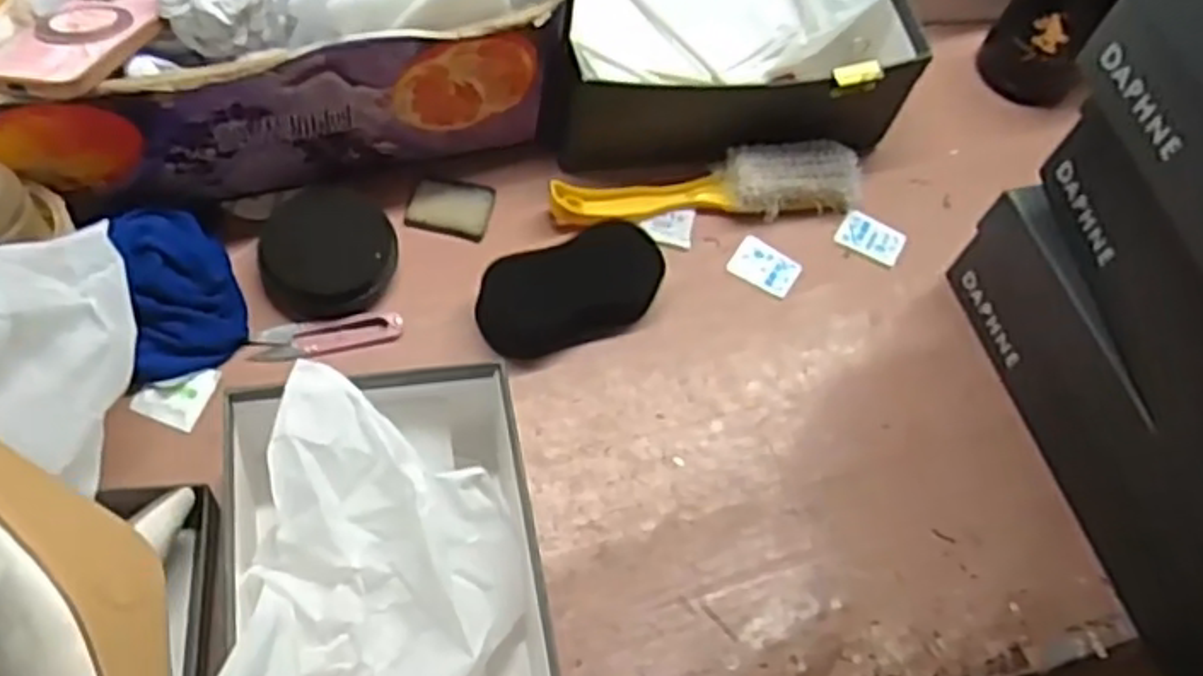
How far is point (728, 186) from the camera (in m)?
0.681
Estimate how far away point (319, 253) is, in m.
0.652
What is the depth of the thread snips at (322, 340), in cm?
64.4
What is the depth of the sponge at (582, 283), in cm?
65.2
